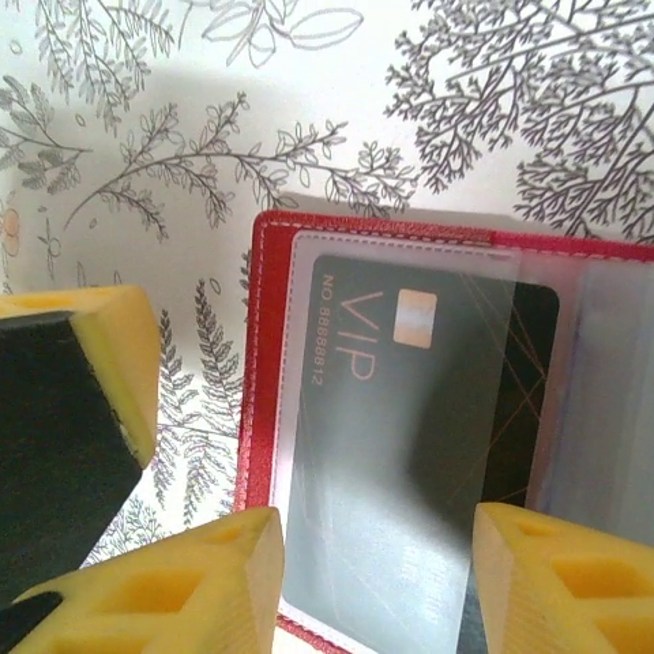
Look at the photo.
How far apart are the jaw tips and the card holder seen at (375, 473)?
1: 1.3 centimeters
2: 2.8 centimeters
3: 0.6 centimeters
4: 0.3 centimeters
2
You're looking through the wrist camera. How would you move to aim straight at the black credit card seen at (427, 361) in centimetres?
Right by 1.1 centimeters, up by 1.7 centimeters
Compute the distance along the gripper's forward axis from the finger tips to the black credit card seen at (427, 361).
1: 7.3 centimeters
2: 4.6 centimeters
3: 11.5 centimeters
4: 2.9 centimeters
4
